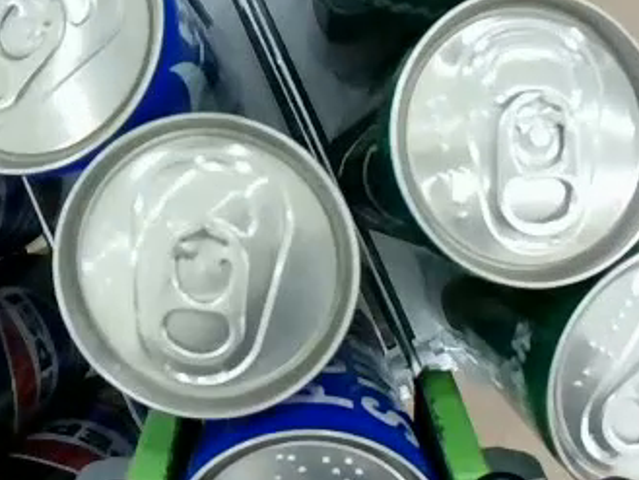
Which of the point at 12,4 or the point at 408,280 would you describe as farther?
the point at 408,280

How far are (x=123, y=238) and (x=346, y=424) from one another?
49mm

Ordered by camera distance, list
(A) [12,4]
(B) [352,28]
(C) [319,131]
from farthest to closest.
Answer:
(C) [319,131] > (B) [352,28] > (A) [12,4]

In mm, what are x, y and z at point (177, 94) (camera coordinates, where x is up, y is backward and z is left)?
(28, -133, 28)

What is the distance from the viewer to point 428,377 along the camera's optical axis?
152mm

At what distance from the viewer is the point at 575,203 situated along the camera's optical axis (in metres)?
0.12

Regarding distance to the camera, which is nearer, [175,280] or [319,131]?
[175,280]

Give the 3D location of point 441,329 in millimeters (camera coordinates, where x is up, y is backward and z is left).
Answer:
(-33, -255, -45)

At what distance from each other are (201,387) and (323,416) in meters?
0.02

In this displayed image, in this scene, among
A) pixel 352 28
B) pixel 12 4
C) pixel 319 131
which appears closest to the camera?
pixel 12 4

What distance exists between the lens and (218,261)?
0.379 feet

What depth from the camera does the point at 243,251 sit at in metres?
0.12

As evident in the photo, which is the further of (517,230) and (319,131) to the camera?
(319,131)

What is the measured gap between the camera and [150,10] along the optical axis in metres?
0.11

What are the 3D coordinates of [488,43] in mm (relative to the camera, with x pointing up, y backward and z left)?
(33, -113, -29)

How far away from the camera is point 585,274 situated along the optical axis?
0.380ft

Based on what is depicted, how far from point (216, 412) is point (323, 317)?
25mm

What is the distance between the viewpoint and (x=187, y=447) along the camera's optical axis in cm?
13.1

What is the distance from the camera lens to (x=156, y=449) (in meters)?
0.12

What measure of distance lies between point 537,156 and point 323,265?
4.1 centimetres

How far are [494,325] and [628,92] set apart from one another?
0.06 meters

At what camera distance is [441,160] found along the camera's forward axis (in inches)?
4.53

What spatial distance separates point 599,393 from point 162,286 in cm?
8.0
